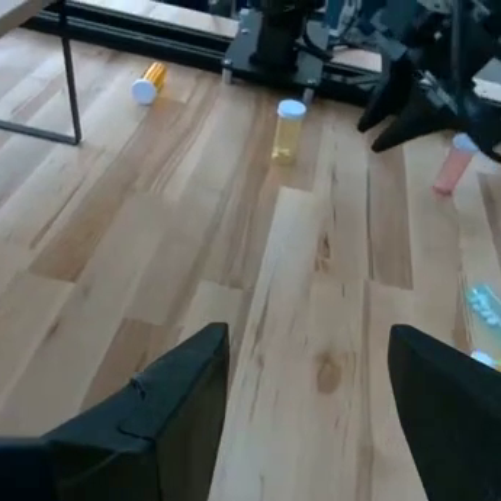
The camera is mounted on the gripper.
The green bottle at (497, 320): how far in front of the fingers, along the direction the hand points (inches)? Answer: The forward offset of the green bottle at (497, 320) from the gripper's fingertips along the gripper's axis is 9.9 in.
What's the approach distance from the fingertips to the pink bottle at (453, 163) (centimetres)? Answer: The fingertips would draw even with the pink bottle at (453, 163) after a forward move of 39.9 cm.
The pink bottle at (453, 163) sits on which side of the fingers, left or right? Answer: With respect to the fingers, the pink bottle at (453, 163) is located on the right.
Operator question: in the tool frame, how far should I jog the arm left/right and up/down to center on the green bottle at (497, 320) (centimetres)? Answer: To center the green bottle at (497, 320) on the tool axis, the gripper moves 17.2 cm right and 11.8 cm down.
